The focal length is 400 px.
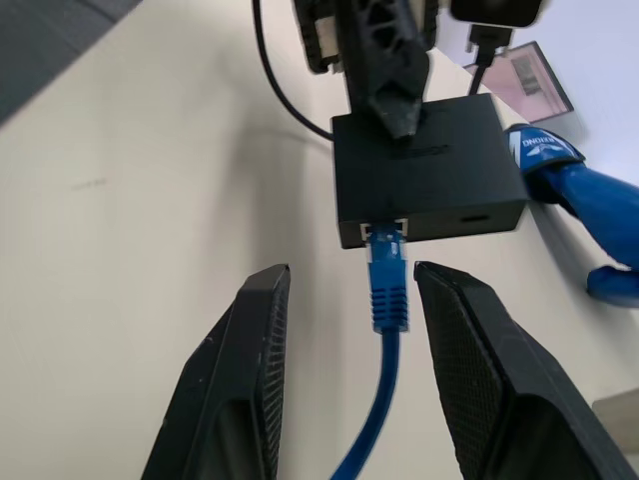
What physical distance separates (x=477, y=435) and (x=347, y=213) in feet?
0.210

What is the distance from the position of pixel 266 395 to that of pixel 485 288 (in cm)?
4.6

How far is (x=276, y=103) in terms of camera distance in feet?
0.974

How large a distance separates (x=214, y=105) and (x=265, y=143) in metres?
0.041

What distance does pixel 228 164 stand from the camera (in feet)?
0.795

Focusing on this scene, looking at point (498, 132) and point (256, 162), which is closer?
point (498, 132)

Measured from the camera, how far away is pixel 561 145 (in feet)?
1.557

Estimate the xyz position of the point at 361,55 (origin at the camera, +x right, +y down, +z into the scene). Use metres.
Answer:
(0.015, -0.055, 0.119)

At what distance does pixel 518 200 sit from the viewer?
0.110 meters

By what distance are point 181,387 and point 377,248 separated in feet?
0.233

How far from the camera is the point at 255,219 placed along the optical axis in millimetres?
232

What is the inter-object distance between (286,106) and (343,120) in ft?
0.565

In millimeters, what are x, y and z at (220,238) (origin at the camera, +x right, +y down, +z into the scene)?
(-50, 0, 211)

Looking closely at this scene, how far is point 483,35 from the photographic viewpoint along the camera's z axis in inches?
7.16

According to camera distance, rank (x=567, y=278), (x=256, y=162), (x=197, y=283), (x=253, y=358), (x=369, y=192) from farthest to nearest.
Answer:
(x=567, y=278)
(x=256, y=162)
(x=197, y=283)
(x=369, y=192)
(x=253, y=358)

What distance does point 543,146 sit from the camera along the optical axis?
1.552ft

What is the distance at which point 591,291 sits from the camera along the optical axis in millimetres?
458

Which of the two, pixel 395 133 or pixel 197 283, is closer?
pixel 395 133

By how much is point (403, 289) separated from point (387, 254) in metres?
0.011

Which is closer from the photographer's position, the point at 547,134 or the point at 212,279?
the point at 212,279

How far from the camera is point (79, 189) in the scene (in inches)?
7.01

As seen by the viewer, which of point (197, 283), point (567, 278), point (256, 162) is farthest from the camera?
point (567, 278)

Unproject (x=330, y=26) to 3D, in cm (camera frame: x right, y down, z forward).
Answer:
(0.7, -8.3, 15.4)
